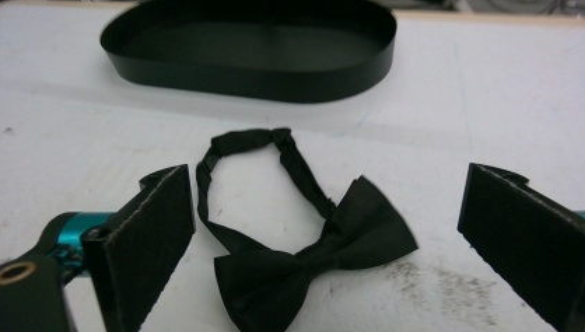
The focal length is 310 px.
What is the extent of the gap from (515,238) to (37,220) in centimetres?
25.0

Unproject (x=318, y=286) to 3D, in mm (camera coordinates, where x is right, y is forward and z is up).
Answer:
(13, 152, -60)

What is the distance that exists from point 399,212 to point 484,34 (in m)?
0.240

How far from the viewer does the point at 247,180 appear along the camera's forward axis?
7.96 inches

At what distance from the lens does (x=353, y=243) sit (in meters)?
0.153

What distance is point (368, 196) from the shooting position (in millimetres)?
165

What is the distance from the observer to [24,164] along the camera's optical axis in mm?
230

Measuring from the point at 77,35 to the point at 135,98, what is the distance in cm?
19.5

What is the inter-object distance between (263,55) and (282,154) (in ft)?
0.472

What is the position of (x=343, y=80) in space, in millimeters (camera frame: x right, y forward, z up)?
(39, 234, 66)

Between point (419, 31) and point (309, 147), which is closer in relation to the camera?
point (309, 147)

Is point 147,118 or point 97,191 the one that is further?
point 147,118

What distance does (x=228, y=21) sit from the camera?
36.5 centimetres

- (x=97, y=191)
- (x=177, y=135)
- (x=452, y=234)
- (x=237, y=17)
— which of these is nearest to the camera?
(x=452, y=234)

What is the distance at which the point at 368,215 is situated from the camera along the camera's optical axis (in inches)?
6.29

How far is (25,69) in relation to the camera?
13.09 inches

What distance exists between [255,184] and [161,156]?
0.256ft

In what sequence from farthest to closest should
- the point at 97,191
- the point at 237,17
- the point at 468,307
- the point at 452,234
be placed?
the point at 237,17, the point at 97,191, the point at 452,234, the point at 468,307

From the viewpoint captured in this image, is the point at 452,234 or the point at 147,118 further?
the point at 147,118

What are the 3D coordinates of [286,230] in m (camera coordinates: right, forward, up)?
(-0.004, 0.175, -0.037)

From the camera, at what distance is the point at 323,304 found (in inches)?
5.77

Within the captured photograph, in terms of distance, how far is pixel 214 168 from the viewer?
211mm
